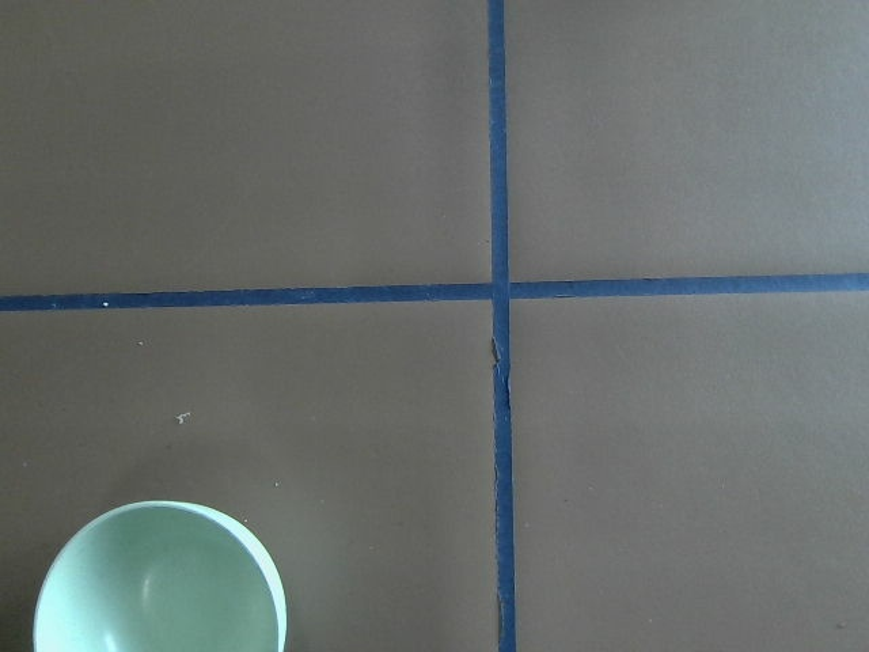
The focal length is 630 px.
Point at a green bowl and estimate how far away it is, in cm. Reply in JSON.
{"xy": [160, 576], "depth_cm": 37.8}
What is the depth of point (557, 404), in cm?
37.5
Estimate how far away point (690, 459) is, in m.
0.366
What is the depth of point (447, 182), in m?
0.391
